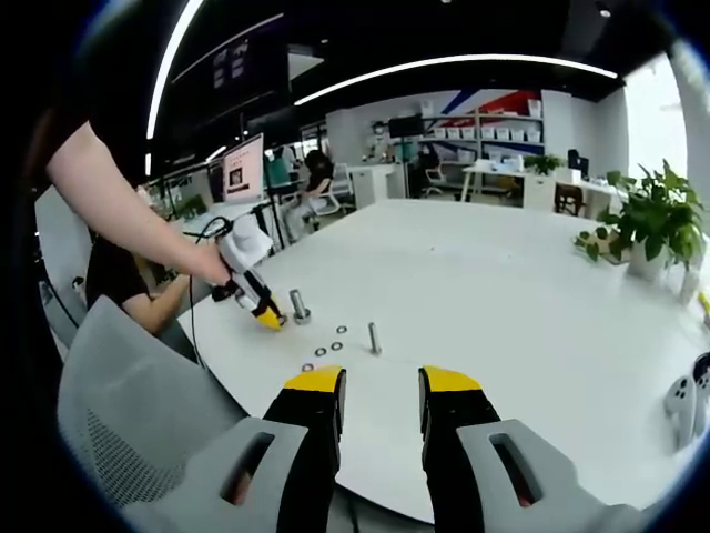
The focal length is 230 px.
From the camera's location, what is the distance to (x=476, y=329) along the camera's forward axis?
14.08 inches

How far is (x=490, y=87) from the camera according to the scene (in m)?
3.596

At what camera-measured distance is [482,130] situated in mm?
4029

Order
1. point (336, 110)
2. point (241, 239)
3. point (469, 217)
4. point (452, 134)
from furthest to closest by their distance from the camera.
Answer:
point (336, 110) > point (452, 134) > point (469, 217) > point (241, 239)

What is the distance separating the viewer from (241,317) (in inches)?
18.11

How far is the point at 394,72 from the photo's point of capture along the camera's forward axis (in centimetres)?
408.1

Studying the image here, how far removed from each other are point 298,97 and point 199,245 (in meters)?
5.582

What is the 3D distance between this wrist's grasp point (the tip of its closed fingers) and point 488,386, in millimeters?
220

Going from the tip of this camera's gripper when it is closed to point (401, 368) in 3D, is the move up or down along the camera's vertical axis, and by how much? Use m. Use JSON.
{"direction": "down", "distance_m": 0.094}

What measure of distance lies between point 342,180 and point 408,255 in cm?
335.1

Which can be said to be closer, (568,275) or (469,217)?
(568,275)

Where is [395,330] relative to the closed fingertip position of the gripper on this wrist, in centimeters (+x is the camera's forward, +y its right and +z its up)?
(26.0, 2.5, -5.7)

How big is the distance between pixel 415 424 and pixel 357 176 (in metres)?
3.684

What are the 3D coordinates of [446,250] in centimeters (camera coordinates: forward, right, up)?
(63.9, 20.4, 4.0)

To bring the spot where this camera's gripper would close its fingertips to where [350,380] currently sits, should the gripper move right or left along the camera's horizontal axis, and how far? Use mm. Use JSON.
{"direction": "left", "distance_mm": 46}

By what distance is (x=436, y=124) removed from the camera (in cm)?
458.3

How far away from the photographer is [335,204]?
103.42 inches

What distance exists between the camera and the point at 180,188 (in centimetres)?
379.2

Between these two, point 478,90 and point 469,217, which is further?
point 478,90

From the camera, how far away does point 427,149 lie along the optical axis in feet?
16.078

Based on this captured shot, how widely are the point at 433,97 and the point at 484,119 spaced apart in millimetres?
1321

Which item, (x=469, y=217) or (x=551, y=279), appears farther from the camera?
(x=469, y=217)

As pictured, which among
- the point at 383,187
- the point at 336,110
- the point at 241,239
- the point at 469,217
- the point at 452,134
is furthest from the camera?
the point at 336,110

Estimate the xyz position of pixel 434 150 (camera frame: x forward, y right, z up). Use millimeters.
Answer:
(4838, 1387, 2638)

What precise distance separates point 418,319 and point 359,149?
596.3 cm

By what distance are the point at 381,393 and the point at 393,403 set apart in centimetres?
2.3

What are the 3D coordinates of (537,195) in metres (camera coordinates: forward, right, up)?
(2.207, 1.941, 0.816)
